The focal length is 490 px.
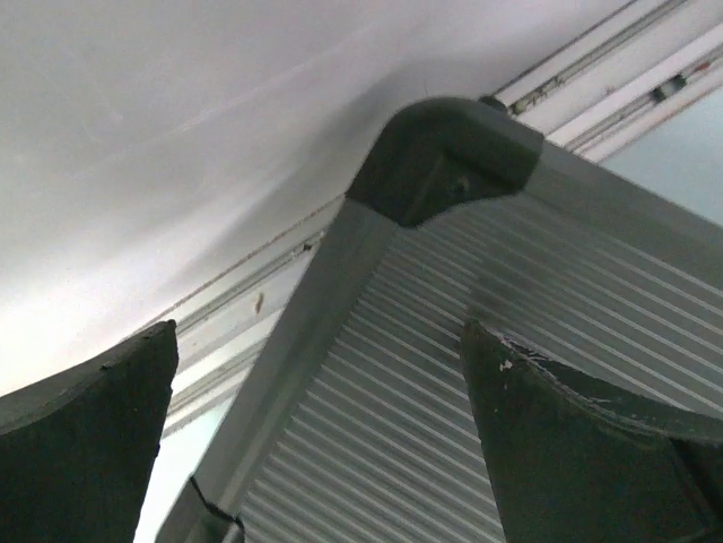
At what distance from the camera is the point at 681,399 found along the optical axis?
6.00 inches

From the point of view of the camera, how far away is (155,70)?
106 millimetres

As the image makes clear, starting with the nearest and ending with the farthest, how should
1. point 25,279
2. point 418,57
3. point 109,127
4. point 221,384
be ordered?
point 109,127 → point 25,279 → point 418,57 → point 221,384

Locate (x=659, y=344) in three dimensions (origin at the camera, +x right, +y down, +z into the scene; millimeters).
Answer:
(89, 22, 153)

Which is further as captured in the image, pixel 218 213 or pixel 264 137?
pixel 218 213

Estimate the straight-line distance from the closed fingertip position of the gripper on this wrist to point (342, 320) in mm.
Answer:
13

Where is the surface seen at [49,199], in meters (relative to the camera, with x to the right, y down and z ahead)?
(-0.082, -0.019, 0.121)

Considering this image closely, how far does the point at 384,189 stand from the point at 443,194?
19 millimetres

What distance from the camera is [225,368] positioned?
270 mm

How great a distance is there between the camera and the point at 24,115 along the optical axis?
9.2cm

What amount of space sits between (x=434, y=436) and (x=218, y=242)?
14.9cm

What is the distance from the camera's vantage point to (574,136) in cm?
25.9

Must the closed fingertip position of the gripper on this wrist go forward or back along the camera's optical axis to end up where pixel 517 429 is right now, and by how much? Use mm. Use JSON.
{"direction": "back", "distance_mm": 40}

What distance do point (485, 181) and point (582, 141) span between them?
128 mm

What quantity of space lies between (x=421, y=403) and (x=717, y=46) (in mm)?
242

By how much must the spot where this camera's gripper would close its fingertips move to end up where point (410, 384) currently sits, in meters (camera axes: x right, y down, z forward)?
(0.029, 0.017, 0.009)

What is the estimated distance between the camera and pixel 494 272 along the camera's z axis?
0.516 feet

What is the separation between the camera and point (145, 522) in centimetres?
25.9

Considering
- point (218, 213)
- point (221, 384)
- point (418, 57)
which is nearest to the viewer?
point (418, 57)

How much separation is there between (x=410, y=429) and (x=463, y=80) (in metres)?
0.17

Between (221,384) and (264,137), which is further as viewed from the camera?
(221,384)

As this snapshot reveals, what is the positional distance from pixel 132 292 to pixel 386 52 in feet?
0.52

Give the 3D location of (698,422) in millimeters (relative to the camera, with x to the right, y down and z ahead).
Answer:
(50, 23, 76)

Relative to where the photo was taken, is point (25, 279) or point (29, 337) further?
point (29, 337)

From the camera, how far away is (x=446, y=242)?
0.16 meters

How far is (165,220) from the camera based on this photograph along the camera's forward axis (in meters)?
0.18

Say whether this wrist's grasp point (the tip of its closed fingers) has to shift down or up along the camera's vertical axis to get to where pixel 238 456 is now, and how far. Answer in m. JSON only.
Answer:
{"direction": "down", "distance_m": 0.042}
